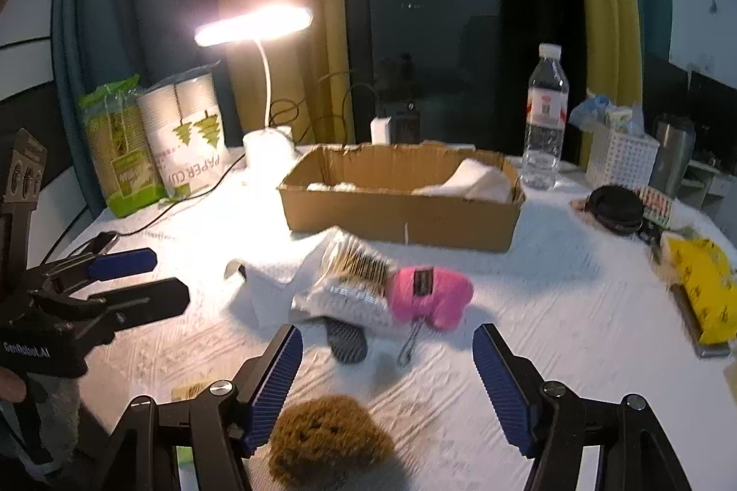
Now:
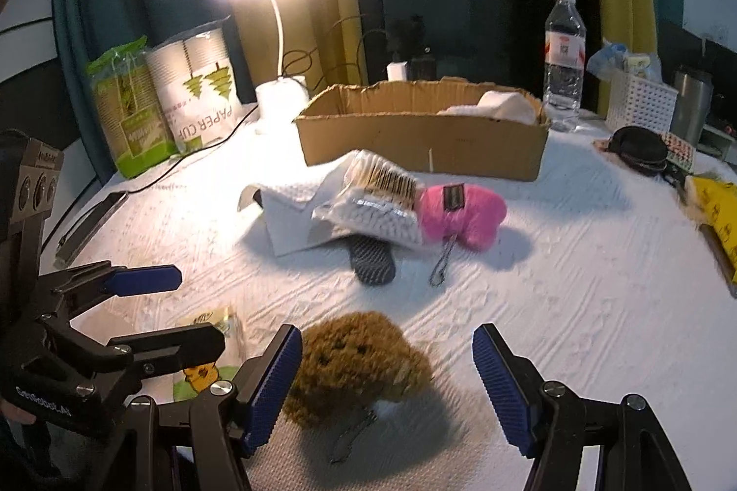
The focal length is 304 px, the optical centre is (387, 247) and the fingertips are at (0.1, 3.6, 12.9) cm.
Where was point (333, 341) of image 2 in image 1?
[310, 422]
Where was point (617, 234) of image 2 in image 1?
[583, 306]
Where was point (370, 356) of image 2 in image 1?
[341, 436]
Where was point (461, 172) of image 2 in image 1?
[435, 244]
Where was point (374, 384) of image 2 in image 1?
[344, 458]
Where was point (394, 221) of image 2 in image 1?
[366, 307]
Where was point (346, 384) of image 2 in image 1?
[321, 458]
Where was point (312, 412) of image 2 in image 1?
[294, 477]
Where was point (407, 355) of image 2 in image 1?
[372, 435]
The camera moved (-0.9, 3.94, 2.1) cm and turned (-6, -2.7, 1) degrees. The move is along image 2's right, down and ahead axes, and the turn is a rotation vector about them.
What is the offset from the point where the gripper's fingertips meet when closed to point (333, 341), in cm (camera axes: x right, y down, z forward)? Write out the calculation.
In image 1: (310, 422)
Lens distortion: too large to triangulate
Depth ~ 14.3 cm
Right of the camera ~ -2.6 cm
Down from the camera ~ 4.6 cm
Offset = (right, down, depth) - fingertips = (-2.6, 4.6, 14.3) - (0.1, 3.6, 12.9) = (-2.7, 1.0, 1.4) cm
Between the fingers? maybe
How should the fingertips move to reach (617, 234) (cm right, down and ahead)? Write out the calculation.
In image 1: (583, 306)
Lens distortion: too large to triangulate
Depth ~ 21.4 cm
Right of the camera ~ 20.7 cm
Down from the camera ~ -1.2 cm
Offset = (right, down, depth) - fingertips = (20.7, -1.2, 21.4) - (0.1, 3.6, 12.9) = (20.6, -4.8, 8.5) cm
Between the fingers? no
